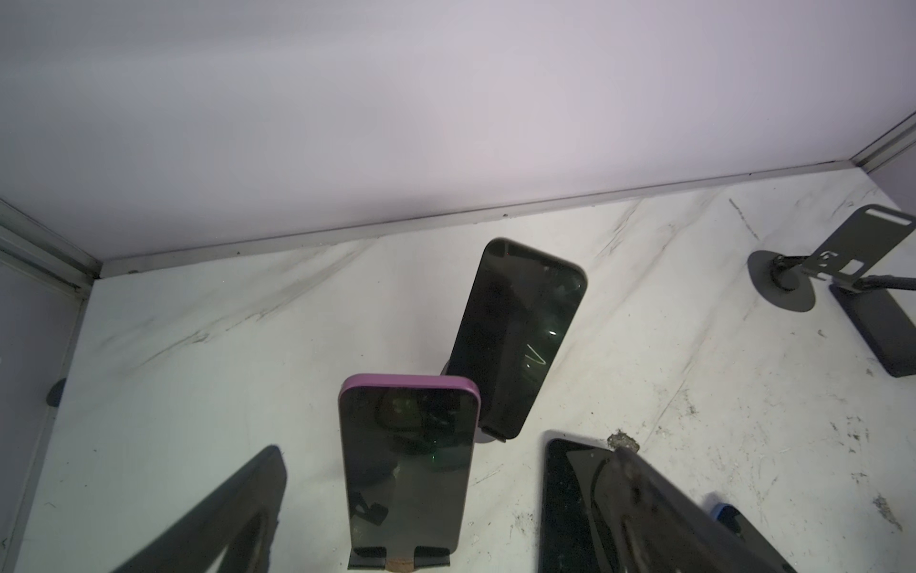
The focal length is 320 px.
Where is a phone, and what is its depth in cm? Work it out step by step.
Position in the image: (529, 287)
Opposite edges: (461, 322), (553, 358)
Size in the image = √((553 − 461)² + (358 − 322)²) = 99 px
Actual size ≈ 7.1 cm
Depth = focal length × actual size ÷ size in the image = 320 × 7.1 ÷ 99 = 22.9 cm
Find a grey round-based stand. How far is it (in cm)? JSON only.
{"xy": [784, 287], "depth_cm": 41.3}
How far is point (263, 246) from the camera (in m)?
0.406
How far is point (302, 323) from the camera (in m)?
0.354
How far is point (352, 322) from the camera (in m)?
0.359
